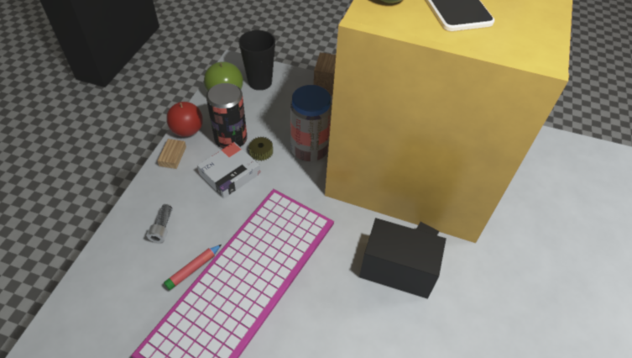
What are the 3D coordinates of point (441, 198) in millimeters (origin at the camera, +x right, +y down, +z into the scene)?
(203, 32, 794)

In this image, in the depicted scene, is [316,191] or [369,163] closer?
[369,163]

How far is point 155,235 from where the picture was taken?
81.0 cm

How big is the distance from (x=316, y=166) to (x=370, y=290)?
0.885 feet

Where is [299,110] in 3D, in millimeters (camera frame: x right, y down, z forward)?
(-29, -120, 851)

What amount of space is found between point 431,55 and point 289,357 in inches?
18.43

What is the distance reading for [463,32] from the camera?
0.613m

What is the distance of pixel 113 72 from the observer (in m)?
2.026

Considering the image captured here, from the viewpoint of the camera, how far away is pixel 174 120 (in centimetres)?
93.4

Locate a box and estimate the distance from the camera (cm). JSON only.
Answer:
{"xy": [229, 170], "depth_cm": 89.7}

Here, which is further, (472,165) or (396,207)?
(396,207)

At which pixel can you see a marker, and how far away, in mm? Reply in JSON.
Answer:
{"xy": [190, 267], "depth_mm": 787}

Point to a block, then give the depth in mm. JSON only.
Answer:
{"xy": [172, 154], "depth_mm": 927}

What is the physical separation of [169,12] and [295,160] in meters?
1.727

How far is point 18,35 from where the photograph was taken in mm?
2197

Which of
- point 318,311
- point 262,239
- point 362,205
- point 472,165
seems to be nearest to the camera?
point 472,165

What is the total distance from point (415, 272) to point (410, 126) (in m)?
0.219

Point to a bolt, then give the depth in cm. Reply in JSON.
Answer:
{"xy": [160, 224], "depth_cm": 82.6}

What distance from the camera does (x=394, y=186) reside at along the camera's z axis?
812mm

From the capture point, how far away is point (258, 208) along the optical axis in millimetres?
864

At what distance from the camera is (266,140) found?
3.131ft
